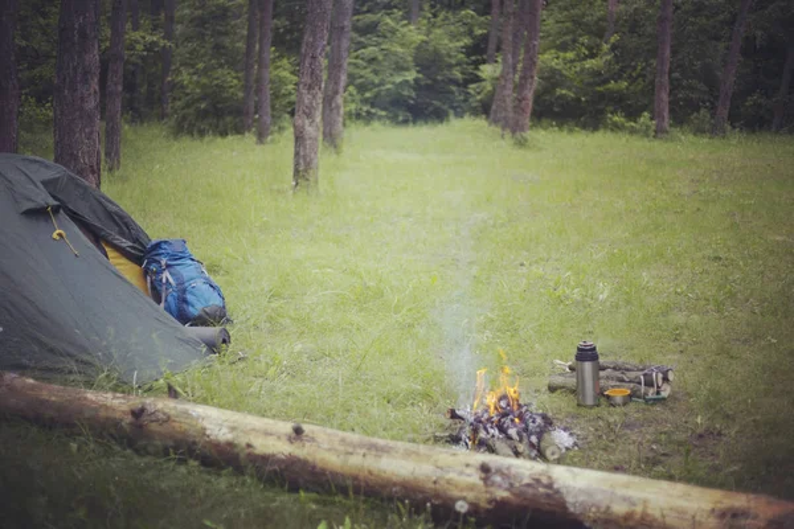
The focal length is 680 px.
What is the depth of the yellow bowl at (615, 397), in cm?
544.5
